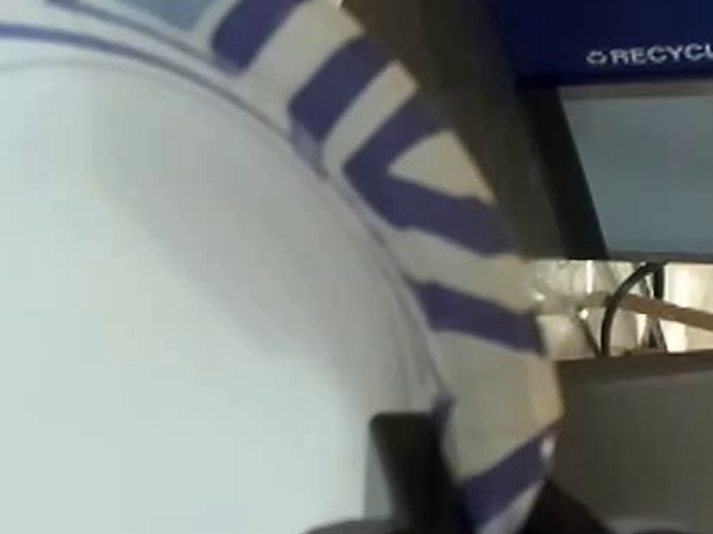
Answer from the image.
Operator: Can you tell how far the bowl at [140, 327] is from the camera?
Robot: 19.6 centimetres
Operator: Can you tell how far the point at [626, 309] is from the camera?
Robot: 380.3 centimetres
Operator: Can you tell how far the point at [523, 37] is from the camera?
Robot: 288.5 centimetres
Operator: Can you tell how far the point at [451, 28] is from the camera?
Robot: 266.6 centimetres
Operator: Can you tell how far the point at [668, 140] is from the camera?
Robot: 303.3 centimetres
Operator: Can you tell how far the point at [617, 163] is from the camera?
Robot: 313.7 centimetres
